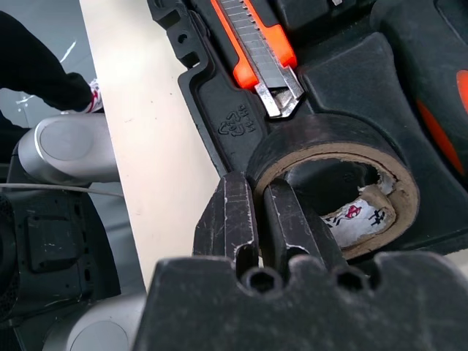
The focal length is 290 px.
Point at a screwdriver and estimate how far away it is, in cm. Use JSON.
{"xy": [246, 28], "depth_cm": 13.9}
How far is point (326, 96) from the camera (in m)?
0.121
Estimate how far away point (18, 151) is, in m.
0.335
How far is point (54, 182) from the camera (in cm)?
34.2
